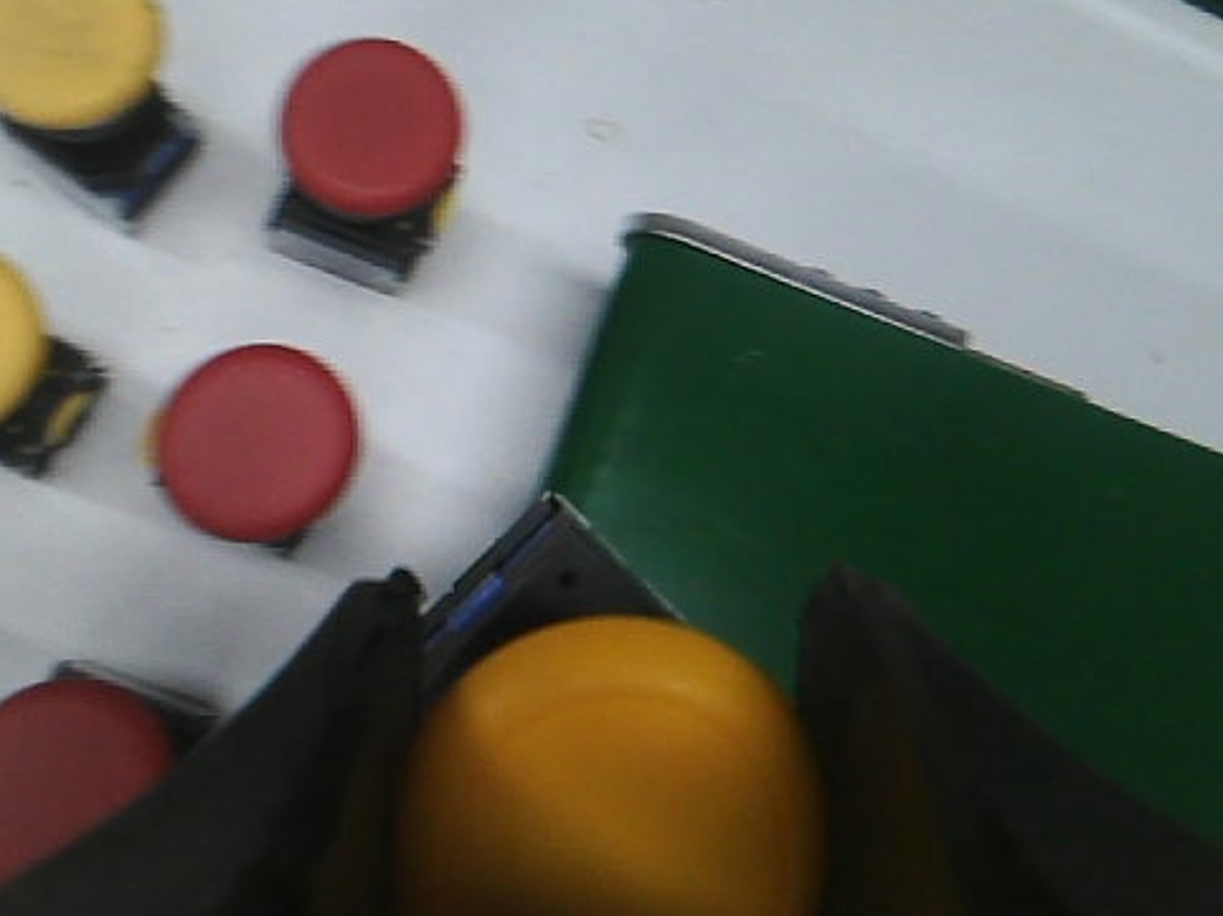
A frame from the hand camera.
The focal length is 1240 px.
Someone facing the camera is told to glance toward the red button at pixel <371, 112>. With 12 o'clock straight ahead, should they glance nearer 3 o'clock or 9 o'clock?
3 o'clock

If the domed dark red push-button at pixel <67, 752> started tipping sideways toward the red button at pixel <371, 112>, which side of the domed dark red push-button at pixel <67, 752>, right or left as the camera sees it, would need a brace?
right

